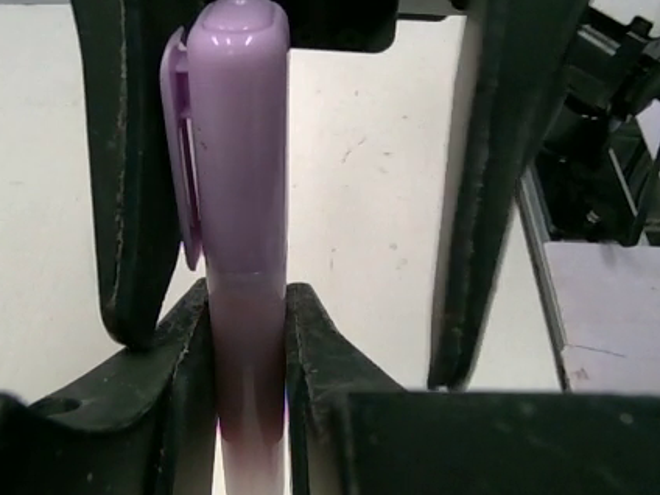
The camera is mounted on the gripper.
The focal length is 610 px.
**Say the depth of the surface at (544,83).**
8.0 centimetres.

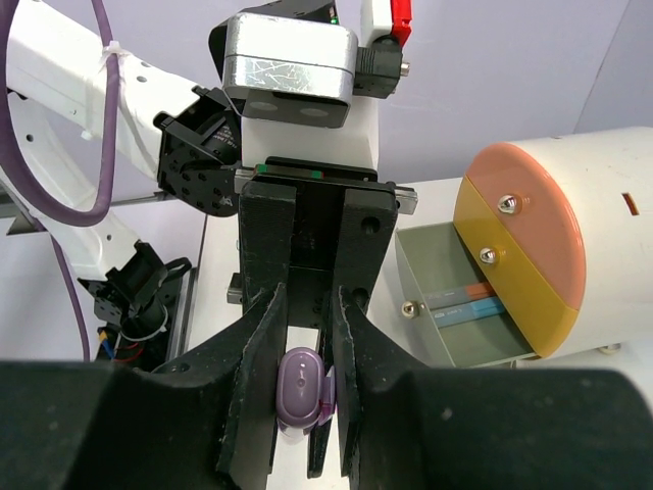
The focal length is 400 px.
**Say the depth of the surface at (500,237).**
43.6 centimetres.

